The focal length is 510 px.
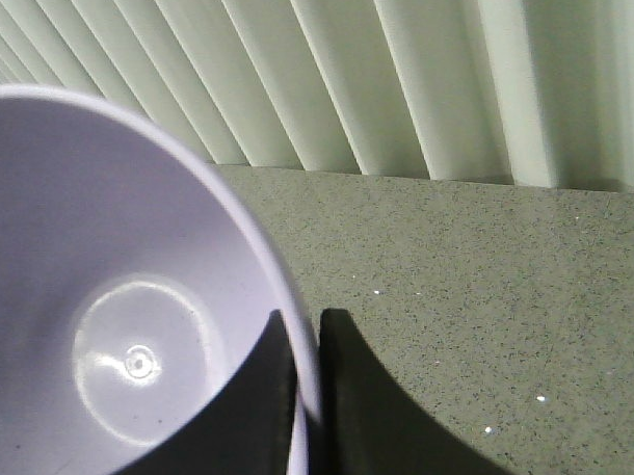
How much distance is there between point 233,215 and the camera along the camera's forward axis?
0.370ft

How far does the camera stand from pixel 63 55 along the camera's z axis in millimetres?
1104

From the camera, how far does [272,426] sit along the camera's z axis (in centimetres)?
7.3

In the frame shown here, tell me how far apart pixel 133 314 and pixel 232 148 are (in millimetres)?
931

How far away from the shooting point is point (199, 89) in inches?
39.38

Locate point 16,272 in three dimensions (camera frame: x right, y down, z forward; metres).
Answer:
(-0.102, 0.012, 0.176)

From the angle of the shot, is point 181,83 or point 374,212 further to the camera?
point 181,83

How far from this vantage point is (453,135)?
71.3 centimetres

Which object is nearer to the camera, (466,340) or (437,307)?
(466,340)

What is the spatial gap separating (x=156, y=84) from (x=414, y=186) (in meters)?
0.60

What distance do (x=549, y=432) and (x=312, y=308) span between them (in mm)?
314

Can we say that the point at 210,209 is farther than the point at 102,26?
No

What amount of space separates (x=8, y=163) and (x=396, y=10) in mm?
540

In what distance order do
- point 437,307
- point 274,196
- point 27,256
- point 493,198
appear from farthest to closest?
point 274,196 → point 493,198 → point 437,307 → point 27,256

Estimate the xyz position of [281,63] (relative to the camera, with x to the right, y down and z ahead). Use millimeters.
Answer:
(-56, -270, 797)

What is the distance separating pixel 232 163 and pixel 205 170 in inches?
39.57

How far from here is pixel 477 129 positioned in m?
0.70

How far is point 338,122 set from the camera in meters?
0.87

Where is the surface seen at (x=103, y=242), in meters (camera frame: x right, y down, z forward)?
(-0.073, 0.002, 0.178)

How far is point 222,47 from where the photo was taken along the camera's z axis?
0.88m

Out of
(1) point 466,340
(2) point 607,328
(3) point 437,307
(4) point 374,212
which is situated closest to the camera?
(2) point 607,328

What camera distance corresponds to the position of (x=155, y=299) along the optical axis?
0.609 ft

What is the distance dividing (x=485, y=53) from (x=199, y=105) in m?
0.60
